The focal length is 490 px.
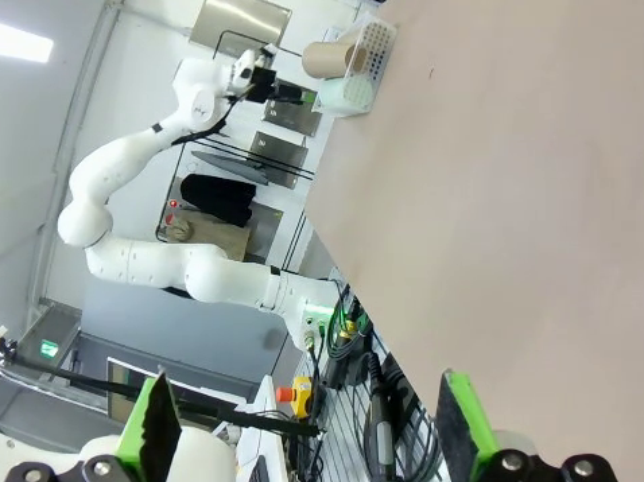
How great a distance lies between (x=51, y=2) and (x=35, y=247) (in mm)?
2259

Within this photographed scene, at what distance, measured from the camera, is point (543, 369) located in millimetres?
323

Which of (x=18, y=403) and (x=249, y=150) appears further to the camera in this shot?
(x=249, y=150)

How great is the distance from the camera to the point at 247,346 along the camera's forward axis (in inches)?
175.59

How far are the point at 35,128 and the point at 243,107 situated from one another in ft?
5.996

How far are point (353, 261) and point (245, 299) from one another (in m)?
0.422

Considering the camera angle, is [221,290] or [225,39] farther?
[225,39]

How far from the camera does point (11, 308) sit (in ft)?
12.313

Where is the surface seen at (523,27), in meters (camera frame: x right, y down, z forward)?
(0.224, -0.234, 0.473)

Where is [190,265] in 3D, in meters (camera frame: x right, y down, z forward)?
(-0.299, 0.057, 1.091)

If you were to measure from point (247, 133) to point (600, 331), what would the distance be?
13.978 ft

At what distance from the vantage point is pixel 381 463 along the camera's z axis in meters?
0.681

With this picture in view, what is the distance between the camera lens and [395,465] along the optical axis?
684mm

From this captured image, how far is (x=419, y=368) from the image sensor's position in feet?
1.619

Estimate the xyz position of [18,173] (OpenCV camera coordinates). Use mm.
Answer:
(-2284, -514, 3177)

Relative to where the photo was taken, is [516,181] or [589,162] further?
[516,181]

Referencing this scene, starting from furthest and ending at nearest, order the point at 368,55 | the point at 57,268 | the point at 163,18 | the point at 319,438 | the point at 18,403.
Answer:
the point at 57,268 → the point at 163,18 → the point at 18,403 → the point at 319,438 → the point at 368,55

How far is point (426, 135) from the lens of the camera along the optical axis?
2.166 ft

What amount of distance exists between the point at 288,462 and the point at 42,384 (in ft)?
10.842

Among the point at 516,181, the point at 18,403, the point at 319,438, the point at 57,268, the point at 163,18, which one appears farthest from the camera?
the point at 57,268

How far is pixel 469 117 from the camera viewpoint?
54.7 centimetres

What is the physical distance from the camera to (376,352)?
3.115 feet

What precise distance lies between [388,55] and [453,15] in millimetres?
290
